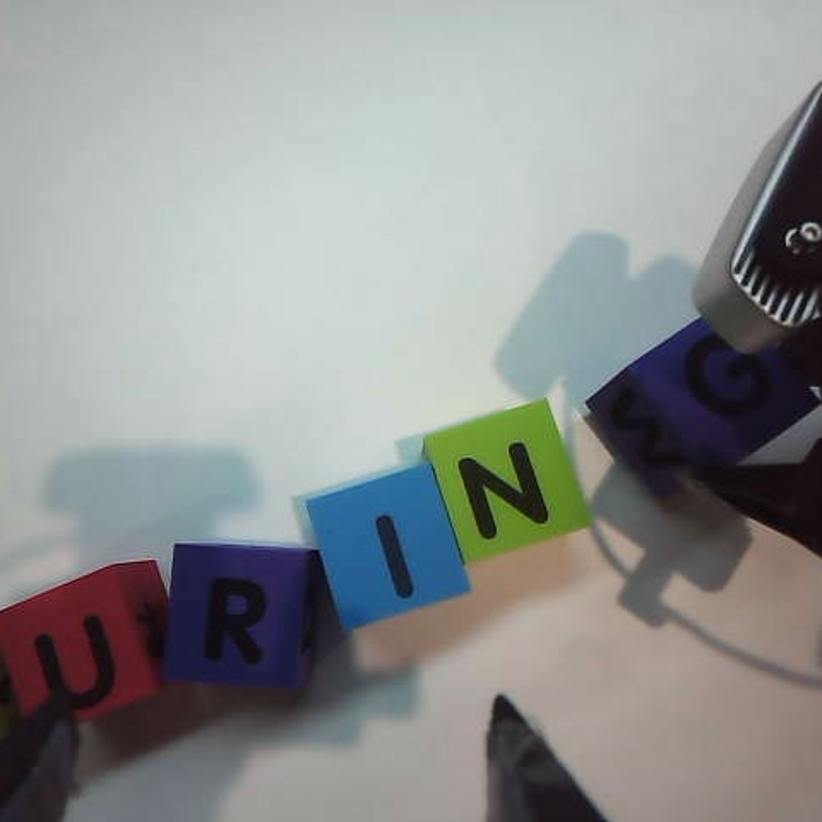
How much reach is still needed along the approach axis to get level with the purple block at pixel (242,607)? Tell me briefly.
It's 6.0 inches.
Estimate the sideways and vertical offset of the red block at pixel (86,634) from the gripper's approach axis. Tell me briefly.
You'd move 3.3 inches to the left and 4.6 inches down.
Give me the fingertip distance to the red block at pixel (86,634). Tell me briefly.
It measures 7.7 inches.
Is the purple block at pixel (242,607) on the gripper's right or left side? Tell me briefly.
Should be left.
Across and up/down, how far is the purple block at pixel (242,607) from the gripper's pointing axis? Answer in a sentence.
Move the gripper 1.3 inches to the left and 4.9 inches down.
